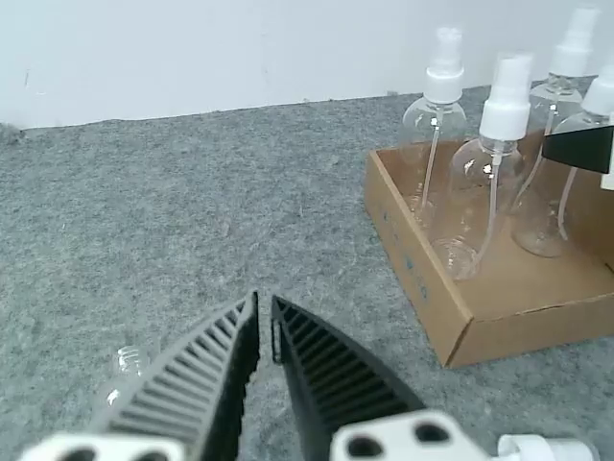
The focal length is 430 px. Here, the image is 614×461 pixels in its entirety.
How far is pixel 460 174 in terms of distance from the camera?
0.25 m

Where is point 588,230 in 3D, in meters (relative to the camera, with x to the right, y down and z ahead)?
(0.207, -0.001, 0.318)

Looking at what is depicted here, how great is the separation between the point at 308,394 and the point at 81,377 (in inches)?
8.15

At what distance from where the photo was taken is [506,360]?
0.26 metres

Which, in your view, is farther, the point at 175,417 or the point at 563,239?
the point at 563,239

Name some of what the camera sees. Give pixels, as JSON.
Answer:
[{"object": "uncapped clear bottle", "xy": [129, 362]}]

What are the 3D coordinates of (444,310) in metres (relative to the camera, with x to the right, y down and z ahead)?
(0.076, 0.043, 0.237)

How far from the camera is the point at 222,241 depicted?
32.2 centimetres

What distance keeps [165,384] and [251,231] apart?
0.807 ft

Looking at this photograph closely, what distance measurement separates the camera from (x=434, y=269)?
24.1 centimetres

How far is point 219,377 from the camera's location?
0.09 metres

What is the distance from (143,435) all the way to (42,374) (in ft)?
0.70

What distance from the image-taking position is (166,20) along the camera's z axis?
391 millimetres

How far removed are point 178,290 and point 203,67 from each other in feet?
0.80

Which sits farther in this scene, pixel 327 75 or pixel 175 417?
pixel 327 75

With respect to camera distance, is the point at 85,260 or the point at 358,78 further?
the point at 358,78

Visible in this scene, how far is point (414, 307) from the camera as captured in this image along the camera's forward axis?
0.28 metres

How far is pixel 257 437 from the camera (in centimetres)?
22.3
